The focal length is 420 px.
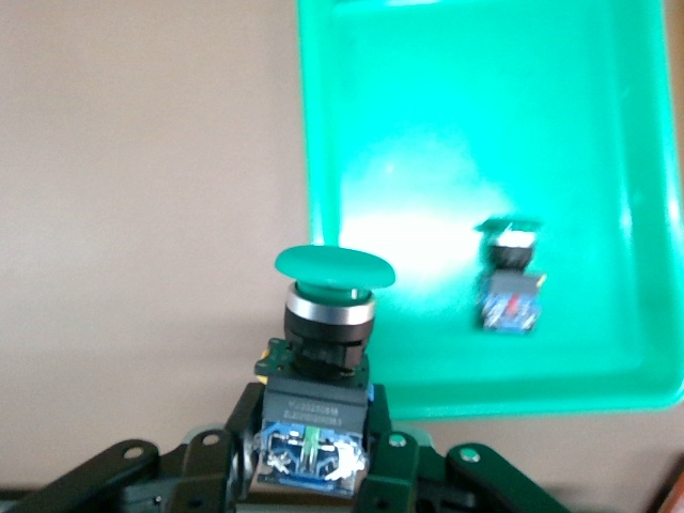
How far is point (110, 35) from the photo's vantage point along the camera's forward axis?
1.074ft

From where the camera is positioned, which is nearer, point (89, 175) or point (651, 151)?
point (651, 151)

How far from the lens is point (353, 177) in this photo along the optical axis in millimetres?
310

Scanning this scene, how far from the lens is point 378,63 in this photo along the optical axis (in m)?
0.313

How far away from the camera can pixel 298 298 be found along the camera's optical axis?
12.8cm

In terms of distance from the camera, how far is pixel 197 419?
0.310 metres

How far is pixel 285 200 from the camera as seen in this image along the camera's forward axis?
1.028ft

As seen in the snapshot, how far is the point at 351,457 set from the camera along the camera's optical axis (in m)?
0.124

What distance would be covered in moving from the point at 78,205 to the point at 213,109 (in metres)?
0.131

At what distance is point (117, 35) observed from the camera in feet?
1.074

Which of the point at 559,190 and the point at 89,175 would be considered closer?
the point at 559,190

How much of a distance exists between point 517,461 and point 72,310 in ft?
1.163

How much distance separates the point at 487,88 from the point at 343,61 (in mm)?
111

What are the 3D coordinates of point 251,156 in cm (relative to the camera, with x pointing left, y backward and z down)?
(7.1, -31.6, -7.8)

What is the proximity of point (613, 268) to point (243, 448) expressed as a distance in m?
0.290

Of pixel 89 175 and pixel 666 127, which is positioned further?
pixel 89 175

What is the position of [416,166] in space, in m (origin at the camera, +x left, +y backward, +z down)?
(-0.053, -0.309, -0.069)

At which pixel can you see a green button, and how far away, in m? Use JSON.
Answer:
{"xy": [332, 309], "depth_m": 0.125}
